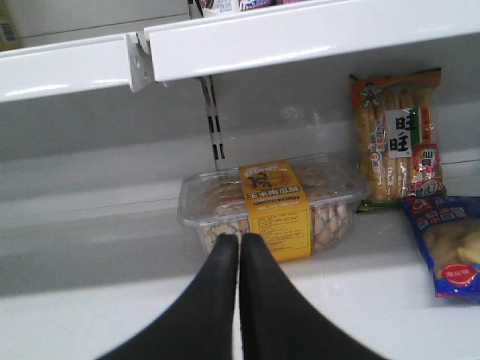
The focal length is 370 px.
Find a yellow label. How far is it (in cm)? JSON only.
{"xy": [274, 206], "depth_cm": 43.1}
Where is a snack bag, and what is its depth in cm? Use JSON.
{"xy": [397, 138], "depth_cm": 54.0}
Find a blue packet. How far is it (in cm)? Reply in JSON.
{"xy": [449, 248], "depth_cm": 40.5}
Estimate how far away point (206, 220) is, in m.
0.439
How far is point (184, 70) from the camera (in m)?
0.216
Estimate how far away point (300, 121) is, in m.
0.607
